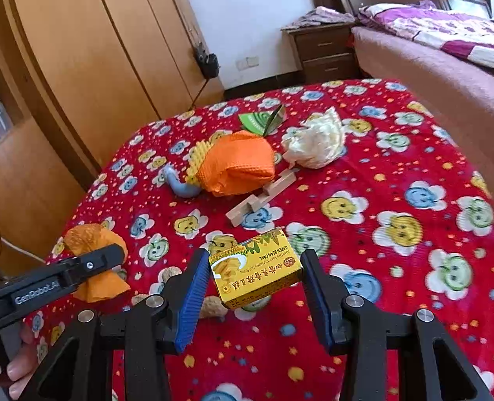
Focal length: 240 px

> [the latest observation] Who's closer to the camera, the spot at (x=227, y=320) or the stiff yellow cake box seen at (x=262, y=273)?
stiff yellow cake box seen at (x=262, y=273)
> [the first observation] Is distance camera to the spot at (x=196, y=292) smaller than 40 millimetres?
no
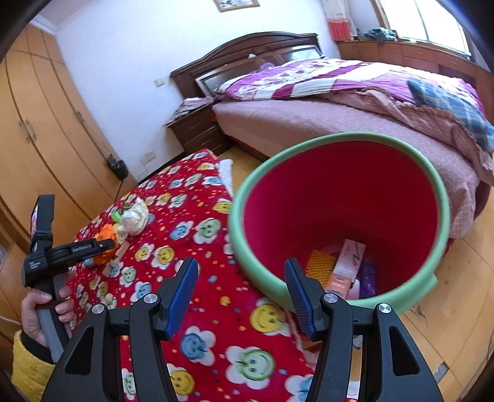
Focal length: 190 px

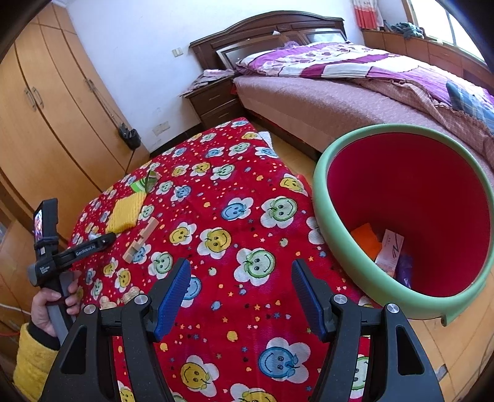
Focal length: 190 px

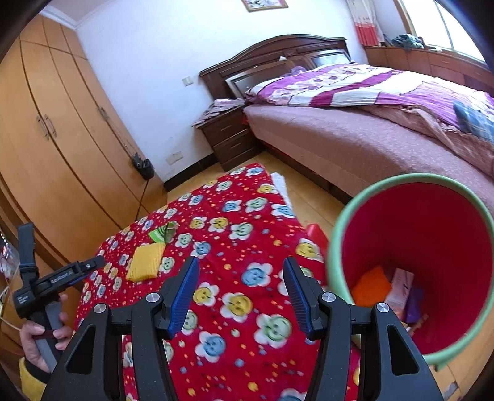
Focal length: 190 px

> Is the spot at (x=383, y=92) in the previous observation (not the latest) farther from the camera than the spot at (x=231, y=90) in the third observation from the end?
no
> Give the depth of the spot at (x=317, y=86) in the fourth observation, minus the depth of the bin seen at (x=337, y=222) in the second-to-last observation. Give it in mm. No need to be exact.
1043
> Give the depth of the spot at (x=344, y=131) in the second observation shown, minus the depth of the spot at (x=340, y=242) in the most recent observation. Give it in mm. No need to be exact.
333
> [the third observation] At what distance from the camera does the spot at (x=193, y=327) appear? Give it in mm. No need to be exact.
142
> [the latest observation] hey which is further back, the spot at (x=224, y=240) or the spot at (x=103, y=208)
spot at (x=103, y=208)
